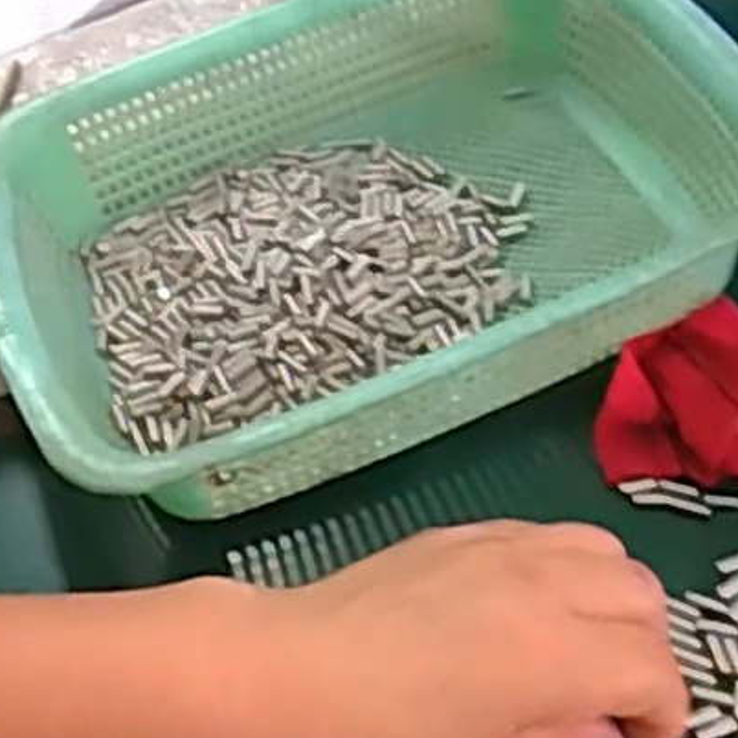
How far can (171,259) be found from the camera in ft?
1.721

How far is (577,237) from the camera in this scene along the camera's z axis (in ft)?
1.727

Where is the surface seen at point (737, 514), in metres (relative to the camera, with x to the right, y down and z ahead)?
(0.130, 0.051, 0.446)

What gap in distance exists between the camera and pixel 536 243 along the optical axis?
53.0cm

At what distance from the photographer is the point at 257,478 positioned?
1.453 ft

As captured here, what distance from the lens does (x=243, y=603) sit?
372 millimetres

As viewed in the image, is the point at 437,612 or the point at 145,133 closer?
the point at 437,612

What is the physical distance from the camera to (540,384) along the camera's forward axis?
465 millimetres

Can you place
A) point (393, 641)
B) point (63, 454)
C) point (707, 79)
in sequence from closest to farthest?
1. point (393, 641)
2. point (63, 454)
3. point (707, 79)

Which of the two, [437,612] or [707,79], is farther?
[707,79]

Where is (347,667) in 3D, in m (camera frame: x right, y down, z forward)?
(-0.006, 0.081, 0.350)

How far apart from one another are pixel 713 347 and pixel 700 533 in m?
0.070

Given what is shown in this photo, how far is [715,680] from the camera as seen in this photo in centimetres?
41.0

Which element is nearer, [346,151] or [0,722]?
[0,722]

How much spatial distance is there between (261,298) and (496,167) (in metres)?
0.133

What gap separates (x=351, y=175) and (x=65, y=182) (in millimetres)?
128

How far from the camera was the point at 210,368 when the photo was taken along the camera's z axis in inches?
18.93

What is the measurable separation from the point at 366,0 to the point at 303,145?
74mm

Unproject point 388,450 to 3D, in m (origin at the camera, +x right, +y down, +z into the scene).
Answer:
(0.007, 0.029, 0.459)

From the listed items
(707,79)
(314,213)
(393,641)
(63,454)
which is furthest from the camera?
(314,213)

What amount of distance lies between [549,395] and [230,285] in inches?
5.34

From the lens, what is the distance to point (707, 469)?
17.85 inches

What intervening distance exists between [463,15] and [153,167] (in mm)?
160
